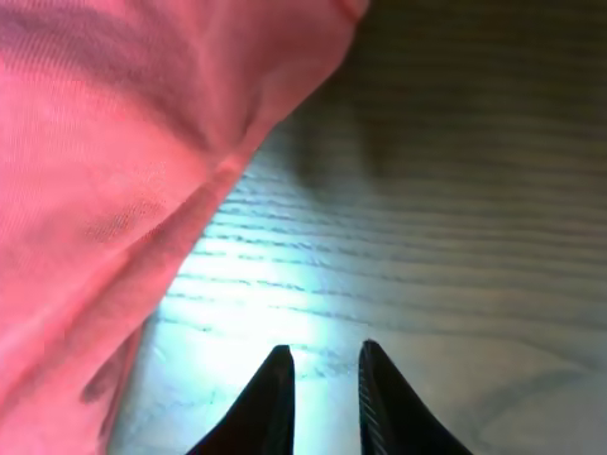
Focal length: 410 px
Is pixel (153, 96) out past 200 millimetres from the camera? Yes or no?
no
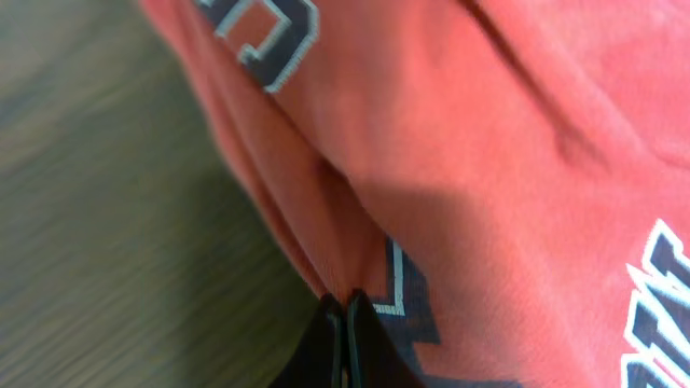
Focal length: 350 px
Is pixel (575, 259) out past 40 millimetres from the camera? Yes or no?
yes
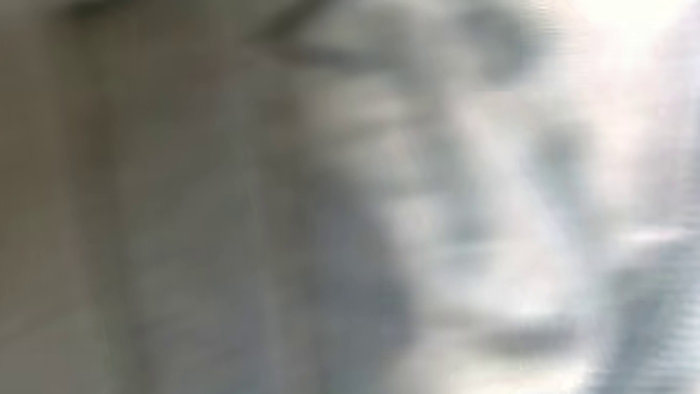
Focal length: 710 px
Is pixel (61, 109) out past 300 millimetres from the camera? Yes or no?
no
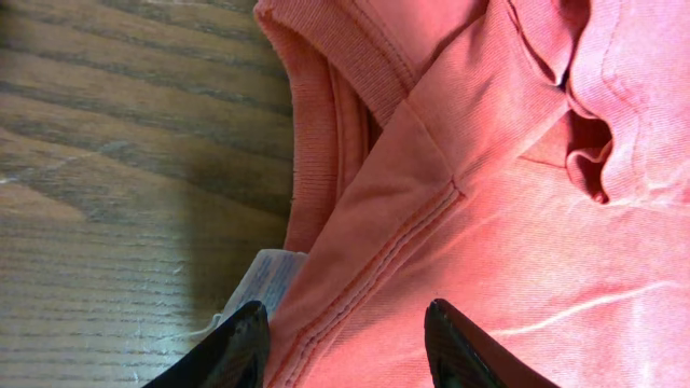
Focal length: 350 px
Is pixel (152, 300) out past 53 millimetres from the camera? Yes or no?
yes
